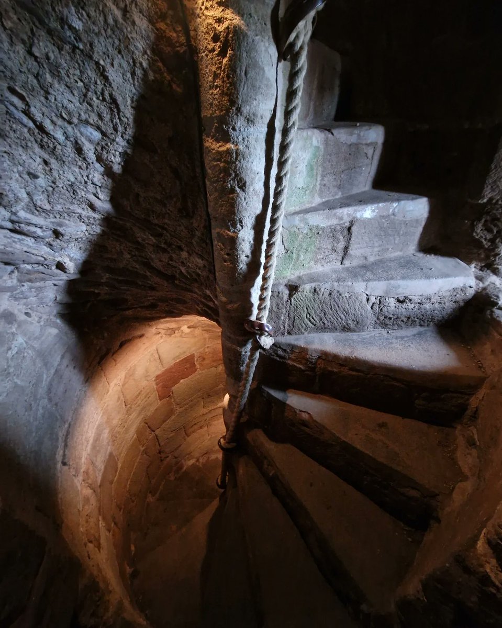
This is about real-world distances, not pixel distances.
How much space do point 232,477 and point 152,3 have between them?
1.95m

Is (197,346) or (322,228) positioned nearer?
(322,228)

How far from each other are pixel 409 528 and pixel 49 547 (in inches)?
45.3

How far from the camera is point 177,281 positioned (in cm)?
153

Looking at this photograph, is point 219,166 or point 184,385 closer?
point 219,166

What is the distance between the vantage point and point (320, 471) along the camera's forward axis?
1.27 meters

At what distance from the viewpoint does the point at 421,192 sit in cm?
142

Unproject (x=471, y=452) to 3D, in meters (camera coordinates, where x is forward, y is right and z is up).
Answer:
(1.04, 0.71, -0.45)

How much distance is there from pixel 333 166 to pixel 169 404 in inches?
87.4

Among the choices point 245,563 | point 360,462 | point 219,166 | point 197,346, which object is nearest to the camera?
point 219,166

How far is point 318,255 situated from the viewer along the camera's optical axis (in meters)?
1.29

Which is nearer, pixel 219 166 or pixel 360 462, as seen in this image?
pixel 219 166

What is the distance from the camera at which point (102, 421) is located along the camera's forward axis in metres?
1.77

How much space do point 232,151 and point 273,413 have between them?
3.33 feet

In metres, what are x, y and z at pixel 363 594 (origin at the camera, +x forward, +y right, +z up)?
(0.94, 0.33, -0.82)

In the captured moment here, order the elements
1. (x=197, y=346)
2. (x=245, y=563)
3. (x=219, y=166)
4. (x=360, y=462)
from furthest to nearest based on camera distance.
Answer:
(x=197, y=346) → (x=245, y=563) → (x=360, y=462) → (x=219, y=166)

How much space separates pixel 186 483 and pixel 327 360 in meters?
2.49

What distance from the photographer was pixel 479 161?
1266 millimetres

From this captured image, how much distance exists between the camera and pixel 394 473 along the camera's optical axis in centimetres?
103

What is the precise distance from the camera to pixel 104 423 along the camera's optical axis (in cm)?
181

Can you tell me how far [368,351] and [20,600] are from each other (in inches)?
49.2

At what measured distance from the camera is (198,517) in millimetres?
1959

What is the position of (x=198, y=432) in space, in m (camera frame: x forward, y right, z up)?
(3.33, -0.54, -1.22)
